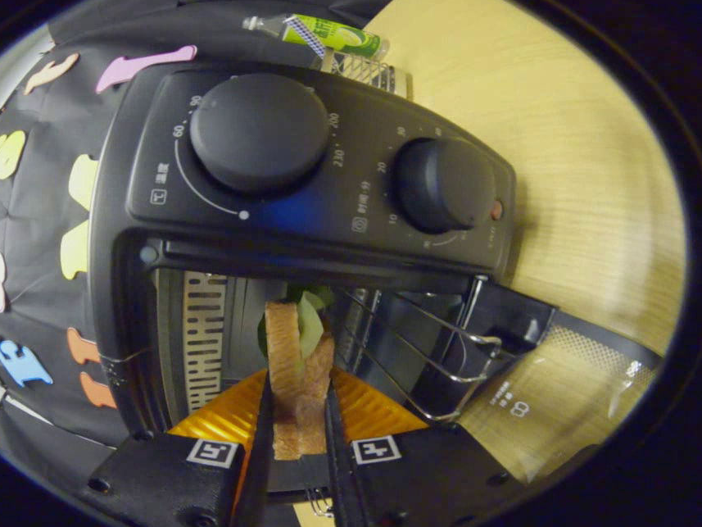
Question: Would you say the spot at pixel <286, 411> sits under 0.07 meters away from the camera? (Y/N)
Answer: N.

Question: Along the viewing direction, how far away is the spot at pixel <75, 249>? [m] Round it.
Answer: 0.39 meters.

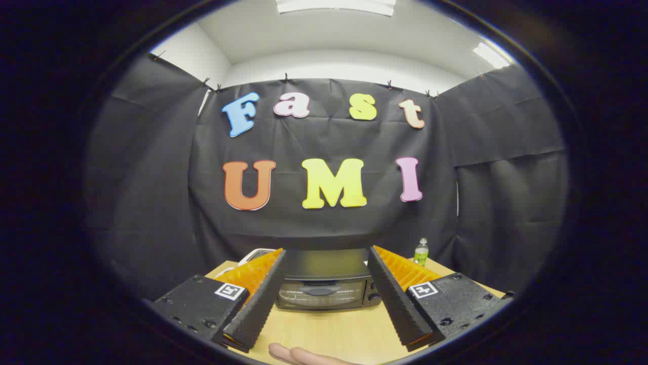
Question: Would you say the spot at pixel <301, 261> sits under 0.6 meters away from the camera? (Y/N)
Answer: Y.

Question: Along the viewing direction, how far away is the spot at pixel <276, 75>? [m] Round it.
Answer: 1.06 meters.

